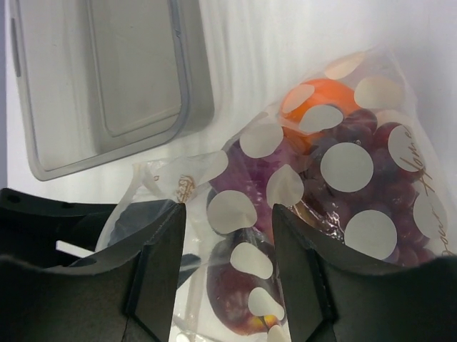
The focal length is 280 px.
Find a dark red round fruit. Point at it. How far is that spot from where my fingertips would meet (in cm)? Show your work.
Where the fingertips would meet: at (228, 210), depth ≈ 14.9 cm
Dark red round fruit: at (398, 196), depth ≈ 16.0 cm
Forward = object depth - fingertip depth = 16.0 - 14.9 = 1.1 cm
Right of the fingertips ≈ 9.8 cm
Down from the fingertips ≈ -0.6 cm
Straight-line distance = √(forward² + right² + down²) = √(1.1² + 9.8² + (-0.6)²) = 9.9 cm
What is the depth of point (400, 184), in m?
0.162
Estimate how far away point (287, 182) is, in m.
0.178
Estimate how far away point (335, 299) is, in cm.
6.1
